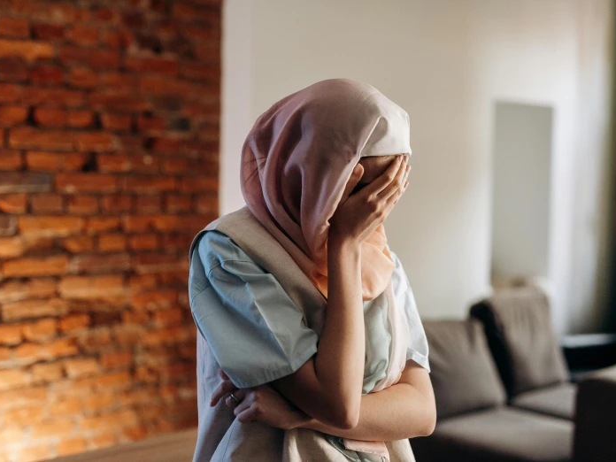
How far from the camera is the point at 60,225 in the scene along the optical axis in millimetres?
2500

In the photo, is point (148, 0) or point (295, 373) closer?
point (295, 373)

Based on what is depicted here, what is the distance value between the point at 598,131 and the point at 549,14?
3.00ft

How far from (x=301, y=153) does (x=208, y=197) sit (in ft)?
6.07

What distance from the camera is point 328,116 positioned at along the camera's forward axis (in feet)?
3.35

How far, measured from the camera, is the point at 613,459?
92.8 inches

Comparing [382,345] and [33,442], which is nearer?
[382,345]

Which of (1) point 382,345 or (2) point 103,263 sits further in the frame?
(2) point 103,263

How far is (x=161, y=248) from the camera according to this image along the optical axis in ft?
8.97

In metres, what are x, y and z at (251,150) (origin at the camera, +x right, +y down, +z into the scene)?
(-0.10, -0.14, 1.14)

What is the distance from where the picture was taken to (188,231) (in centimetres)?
280

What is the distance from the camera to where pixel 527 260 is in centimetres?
433

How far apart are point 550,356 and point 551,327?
0.17m

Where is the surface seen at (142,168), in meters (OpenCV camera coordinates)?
(-0.69, -0.26, 2.67)

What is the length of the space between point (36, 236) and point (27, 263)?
0.11 meters

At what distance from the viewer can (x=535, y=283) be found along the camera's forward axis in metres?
4.21

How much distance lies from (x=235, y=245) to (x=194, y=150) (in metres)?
1.84

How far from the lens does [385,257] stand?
1.19m

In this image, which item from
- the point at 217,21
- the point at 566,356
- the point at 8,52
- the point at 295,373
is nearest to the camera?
the point at 295,373

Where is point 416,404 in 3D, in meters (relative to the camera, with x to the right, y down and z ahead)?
(0.20, 0.31, 1.16)

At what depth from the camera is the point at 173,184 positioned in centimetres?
275

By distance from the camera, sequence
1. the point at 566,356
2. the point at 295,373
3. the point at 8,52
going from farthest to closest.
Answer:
the point at 566,356, the point at 8,52, the point at 295,373

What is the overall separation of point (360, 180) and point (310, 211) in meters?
0.11
